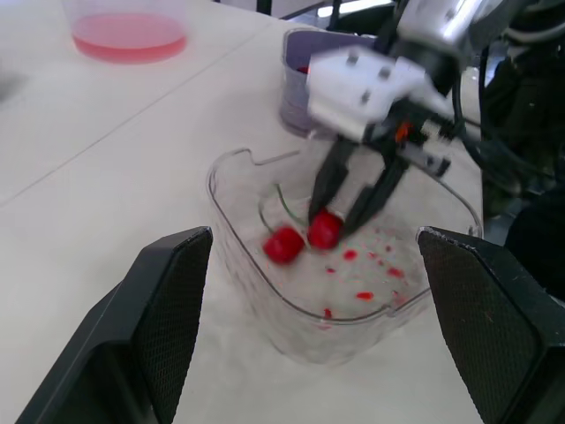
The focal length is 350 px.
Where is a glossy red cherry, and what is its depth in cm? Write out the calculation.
Location: (283, 246)
Edges: (270, 259), (297, 232)
Size in the image = sqrt((297 - 270)**2 + (259 - 232)**2) = 38 px
Real size ~ 2.9 cm
Depth = focal length * real size / size in the image = 350 * 2.9 / 38 = 26.7 cm
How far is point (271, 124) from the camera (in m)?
0.405
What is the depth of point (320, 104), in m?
0.172
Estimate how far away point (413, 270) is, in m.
0.274
